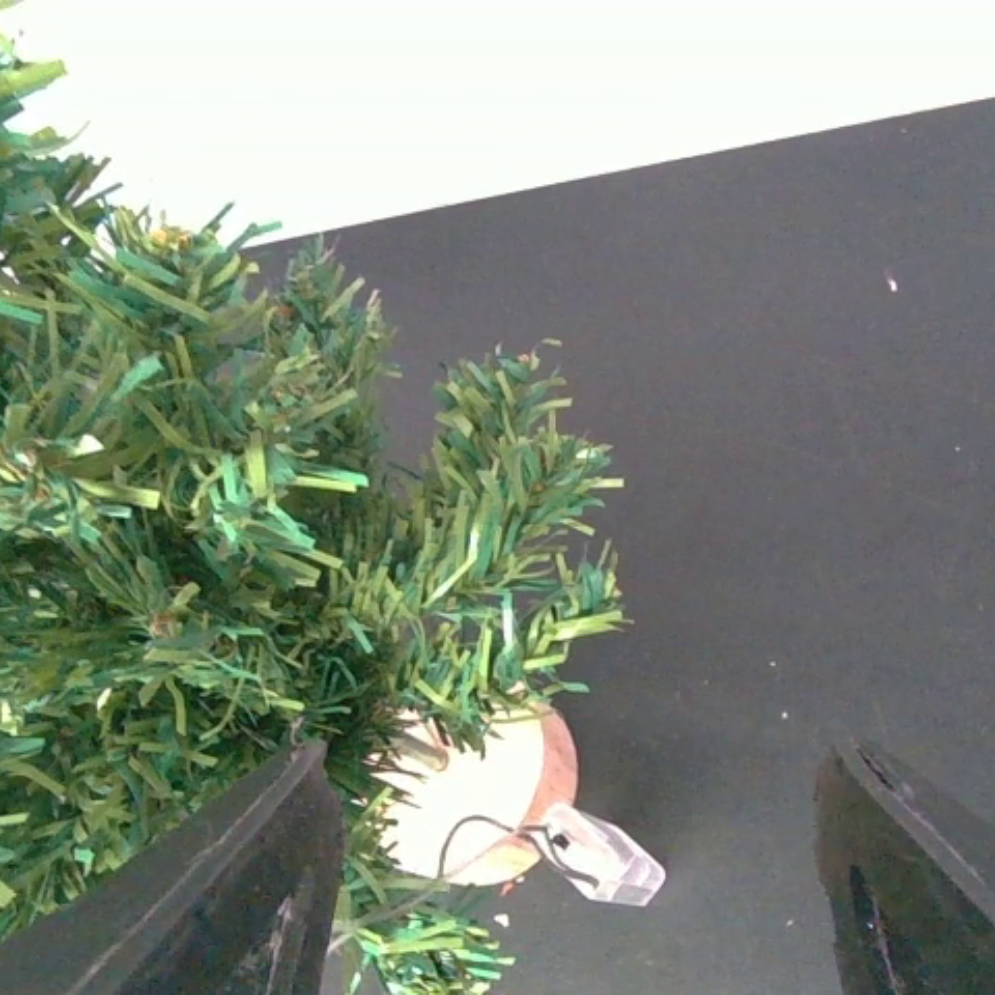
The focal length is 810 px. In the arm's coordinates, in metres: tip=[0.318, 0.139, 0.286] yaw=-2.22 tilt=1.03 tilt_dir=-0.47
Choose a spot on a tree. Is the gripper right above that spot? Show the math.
Tree: pixel (175, 569)
Where the gripper would land: (775, 930)
Error right in the picture ≈ -0.076 m
Error up in the picture ≈ 0.043 m
Picture right, in the arm's axes = (cos(yaw), sin(yaw)) = (cos(-2.22), sin(-2.22)) = (-0.605, -0.797)
Picture up, in the arm's axes = (-sin(yaw), cos(yaw)) = (0.797, -0.605)
Move = error right × picture right + error up × picture up = -0.076 × (-0.605, -0.797) + 0.043 × (0.797, -0.605) = (0.080, 0.035) m
Goal = tip + move = (0.318, 0.139) + (0.080, 0.035) = (0.398, 0.174) m
Distance to move = √(0.080² + 0.035²) = 0.087 m
Lined up (within 0.02 m)? 0.087 ≥ 0.02, so no
